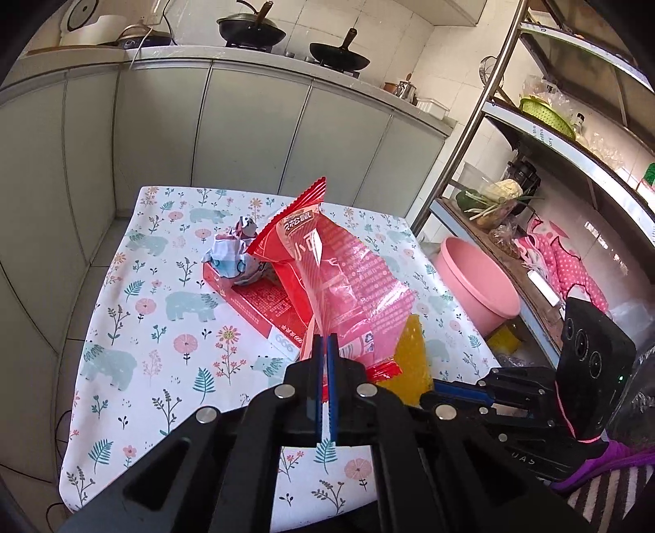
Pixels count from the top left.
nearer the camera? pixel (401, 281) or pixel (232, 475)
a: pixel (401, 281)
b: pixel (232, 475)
b
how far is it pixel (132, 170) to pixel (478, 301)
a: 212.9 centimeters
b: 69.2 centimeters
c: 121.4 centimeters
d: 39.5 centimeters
c
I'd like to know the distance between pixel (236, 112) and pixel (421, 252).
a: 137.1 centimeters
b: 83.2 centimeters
b
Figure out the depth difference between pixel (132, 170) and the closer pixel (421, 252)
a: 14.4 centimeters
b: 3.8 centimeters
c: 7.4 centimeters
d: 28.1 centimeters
d
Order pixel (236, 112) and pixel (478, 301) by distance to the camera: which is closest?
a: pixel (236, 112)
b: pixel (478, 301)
b
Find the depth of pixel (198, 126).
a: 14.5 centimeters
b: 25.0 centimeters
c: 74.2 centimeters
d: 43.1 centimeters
c
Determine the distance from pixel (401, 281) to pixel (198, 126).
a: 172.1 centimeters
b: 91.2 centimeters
b
